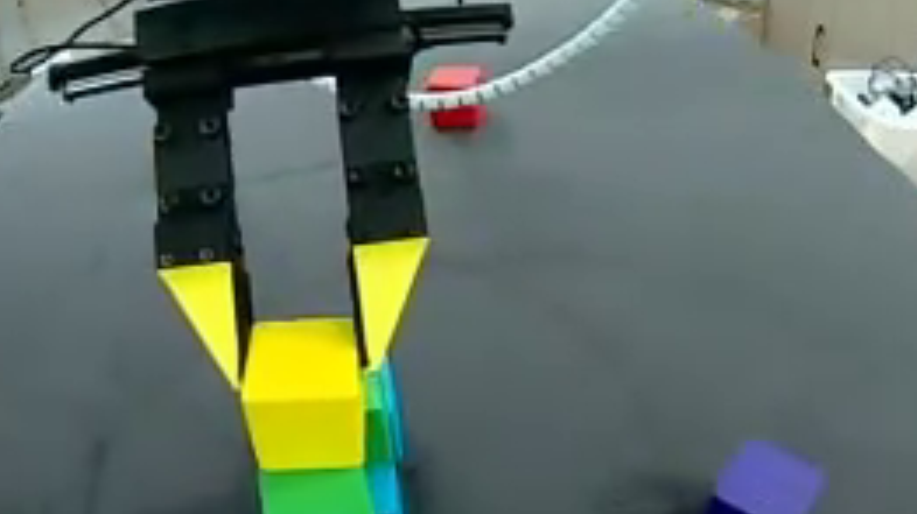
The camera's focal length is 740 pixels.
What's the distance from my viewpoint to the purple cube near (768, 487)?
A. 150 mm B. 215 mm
B

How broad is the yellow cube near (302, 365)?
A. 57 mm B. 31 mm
B

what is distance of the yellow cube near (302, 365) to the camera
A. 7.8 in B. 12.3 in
A

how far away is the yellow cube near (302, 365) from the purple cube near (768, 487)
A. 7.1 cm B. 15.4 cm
B

